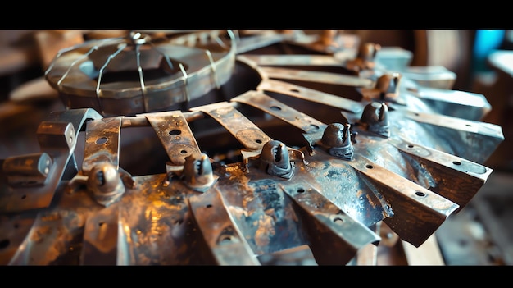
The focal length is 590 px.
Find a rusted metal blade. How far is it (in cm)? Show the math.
Position in the image: (406, 202)
Edge pixels: (355, 159), (437, 228)
Span in pixels = sqrt((437 - 355)^2 + (228 - 159)^2) = 107 px
Physical span ≈ 8.5 cm
Depth = focal length * physical span / span in pixels = 590 * 8.5 / 107 = 46.9 cm
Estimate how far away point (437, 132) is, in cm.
56.0
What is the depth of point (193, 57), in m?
0.63
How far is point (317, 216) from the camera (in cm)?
43.2
